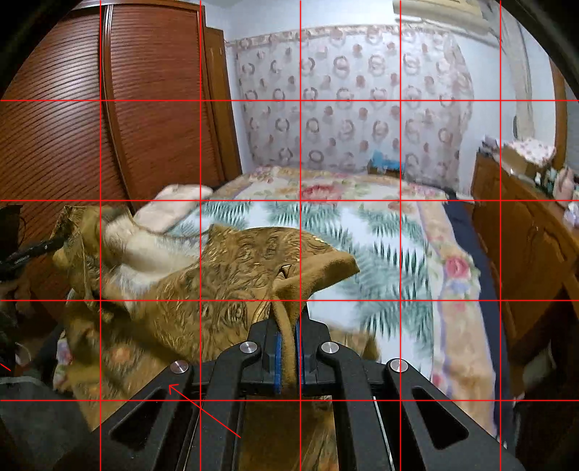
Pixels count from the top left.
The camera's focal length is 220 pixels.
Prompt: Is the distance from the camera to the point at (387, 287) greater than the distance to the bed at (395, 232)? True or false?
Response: false

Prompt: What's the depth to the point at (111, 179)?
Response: 76.0 centimetres, roughly.

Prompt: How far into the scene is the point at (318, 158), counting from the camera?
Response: Roughly 203.8 centimetres.

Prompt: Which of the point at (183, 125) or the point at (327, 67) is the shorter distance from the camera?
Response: The point at (183, 125).

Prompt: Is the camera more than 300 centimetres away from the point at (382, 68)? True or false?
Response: false

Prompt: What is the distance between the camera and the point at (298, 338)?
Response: That's 9.2 centimetres.

